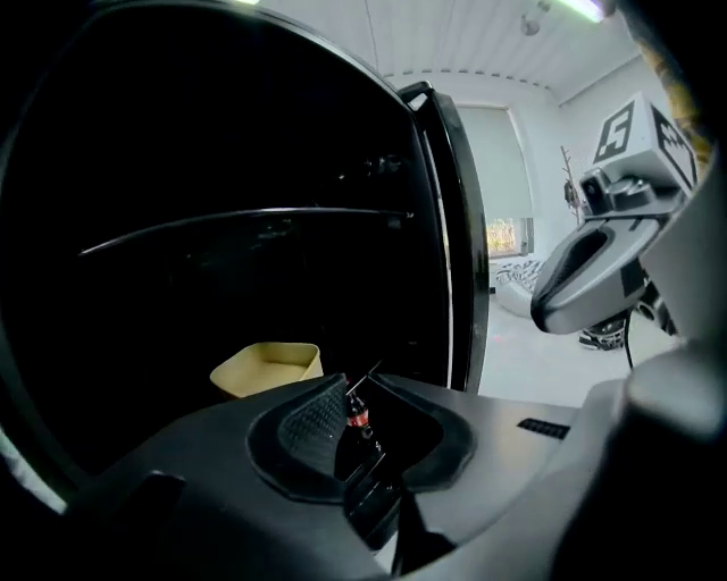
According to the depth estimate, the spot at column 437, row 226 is 202 millimetres from the camera.
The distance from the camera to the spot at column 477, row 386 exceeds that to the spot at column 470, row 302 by 51 millimetres.
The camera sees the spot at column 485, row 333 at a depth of 236 millimetres.
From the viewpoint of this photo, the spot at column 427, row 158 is 176 millimetres away.
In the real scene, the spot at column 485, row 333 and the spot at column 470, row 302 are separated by 75 millimetres, point to point.
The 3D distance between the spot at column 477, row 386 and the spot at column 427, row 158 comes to 383 millimetres.
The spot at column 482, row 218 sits 195 millimetres from the camera.
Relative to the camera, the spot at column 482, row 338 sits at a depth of 234 millimetres.
